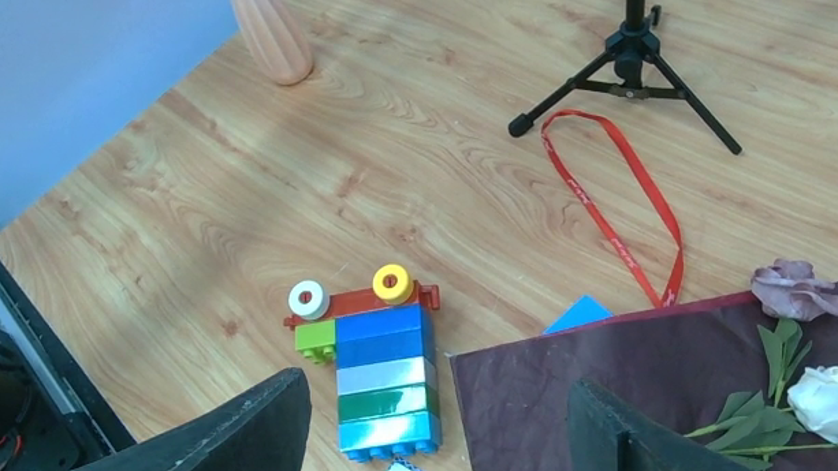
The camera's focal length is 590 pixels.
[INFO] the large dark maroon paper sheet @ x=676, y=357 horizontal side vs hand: Right.
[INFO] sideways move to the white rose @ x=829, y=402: 21.6 cm to the right.
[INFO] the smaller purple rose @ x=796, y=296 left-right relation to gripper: Right.
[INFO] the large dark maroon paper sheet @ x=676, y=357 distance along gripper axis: 14.3 cm.
